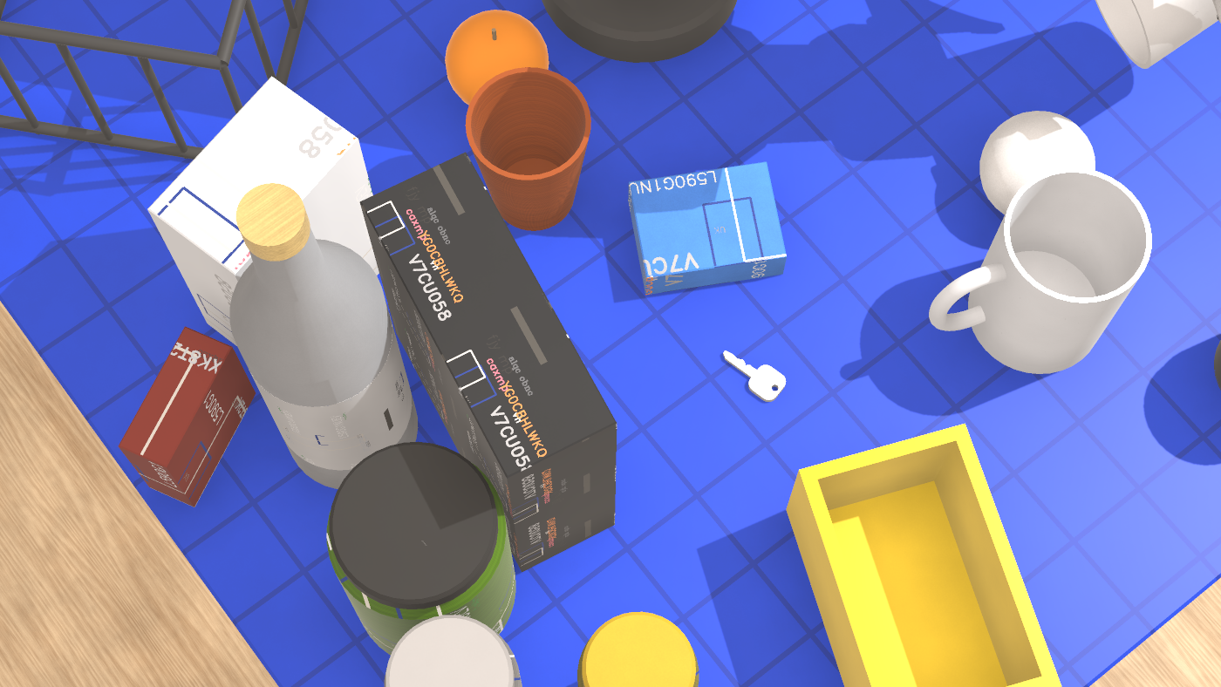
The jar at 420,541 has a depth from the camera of 977 millimeters.
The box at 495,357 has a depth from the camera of 966 millimeters.
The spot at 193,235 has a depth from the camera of 1012 millimeters.
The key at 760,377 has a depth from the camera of 1158 millimeters.
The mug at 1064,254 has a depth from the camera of 1179 millimeters.
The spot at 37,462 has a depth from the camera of 2093 millimeters.
